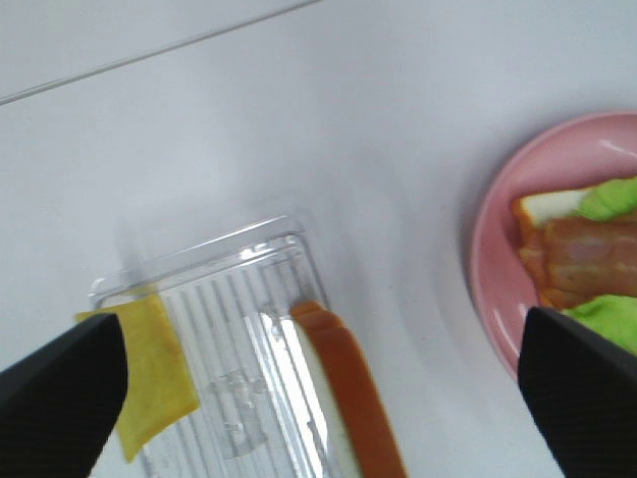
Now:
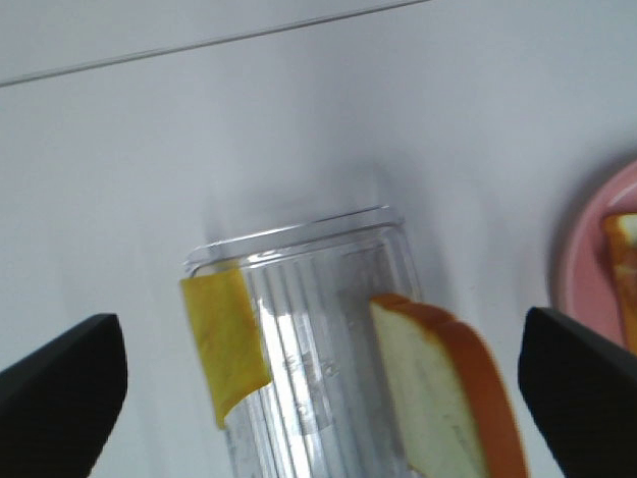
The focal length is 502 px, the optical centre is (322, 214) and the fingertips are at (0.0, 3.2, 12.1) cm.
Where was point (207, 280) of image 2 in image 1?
[121, 309]
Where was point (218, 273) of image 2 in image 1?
[134, 300]
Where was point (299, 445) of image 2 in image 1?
[233, 468]
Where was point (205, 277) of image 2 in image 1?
[117, 306]
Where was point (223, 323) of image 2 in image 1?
[142, 351]
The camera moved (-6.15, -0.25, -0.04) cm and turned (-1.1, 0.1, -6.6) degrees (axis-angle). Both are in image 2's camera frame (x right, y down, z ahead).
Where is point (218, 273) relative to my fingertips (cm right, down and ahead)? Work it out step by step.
Match in image 1: (134, 300)
Lens distortion: small
Corrected for the turn = (134, 300) rotated by (1.1, -0.1, 6.6) degrees = (125, 268)
Parallax in x = 125 - 218 = -93 px
Pixels from centre = 125 - 322 = -197 px
Depth = (focal length × move right - pixels from centre × move ahead) / parallax = (502 × (-6.15) - (-197) × (-0.04)) / (-93) = (-3087.3 - 7.88) / (-93) = -3095.18 / (-93) = 33.3 cm
Right of the camera = (x - centre x) × depth / focal length = (218 - 322) × 33.3 / 502 = -6.9 cm
Down from the camera = (y - centre y) × depth / focal length = (273 - 214) × 33.3 / 502 = 3.9 cm
From the fingertips = (right, down, depth) - fingertips = (-6.9, 3.9, 33.3) - (0.0, 3.2, 12.1) = (-6.9, 0.7, 21.2) cm
Between the fingers? no
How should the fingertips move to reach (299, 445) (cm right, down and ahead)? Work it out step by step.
Match in image 1: (233, 468)
Lens distortion: small
Corrected for the turn = (233, 468) rotated by (1.1, -0.1, 6.6) degrees = (205, 444)
Parallax in x = 205 - 299 = -94 px
Pixels from centre = 205 - 322 = -117 px
Depth = (focal length × move right - pixels from centre × move ahead) / parallax = (502 × (-6.15) - (-117) × (-0.04)) / (-94) = (-3087.3 - 4.68) / (-94) = -3091.98 / (-94) = 32.9 cm
Right of the camera = (x - centre x) × depth / focal length = (299 - 322) × 32.9 / 502 = -1.5 cm
Down from the camera = (y - centre y) × depth / focal length = (445 - 214) × 32.9 / 502 = 15.1 cm
From the fingertips = (right, down, depth) - fingertips = (-1.5, 15.1, 32.9) - (0.0, 3.2, 12.1) = (-1.5, 11.9, 20.8) cm
Between the fingers? no
